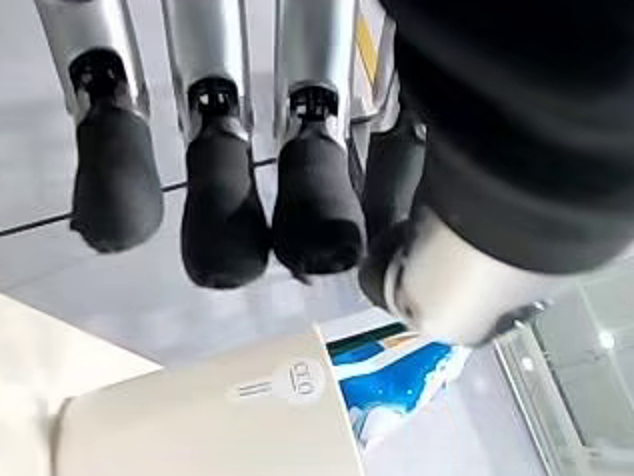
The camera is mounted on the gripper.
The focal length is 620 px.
Input: Along the viewing direction, how far away is pixel (x=465, y=207) in cm? Round it. Reply in plain English.
Output: The distance from the camera to pixel (x=465, y=207) is 7 cm.
Input: which one closer to camera, pixel (x=219, y=91) or pixel (x=433, y=233)? Reply in plain English.
Output: The nearer to the camera, of pixel (x=219, y=91) and pixel (x=433, y=233), is pixel (x=433, y=233).
Input: I need to know: is pixel (x=451, y=299) over 7 cm from the camera?
Output: yes
Input: Measured from the camera, is pixel (x=537, y=245) farther than pixel (x=237, y=147)?
Output: no
Input: Distance of pixel (x=341, y=69) from the lens in cm? Round it. Reply in plain English.
Output: The range from the camera to pixel (x=341, y=69) is 13 cm.
Input: Estimate the distance that separates pixel (x=451, y=299) and pixel (x=237, y=147). (in cm) Round it. Reply in plain English.
Output: The actual distance between pixel (x=451, y=299) and pixel (x=237, y=147) is close to 6 cm.
Input: What's the length of the vector from pixel (x=341, y=69) to pixel (x=465, y=207) in cm? Round it. Reply in plain English.
Output: The distance of pixel (x=341, y=69) from pixel (x=465, y=207) is about 6 cm.
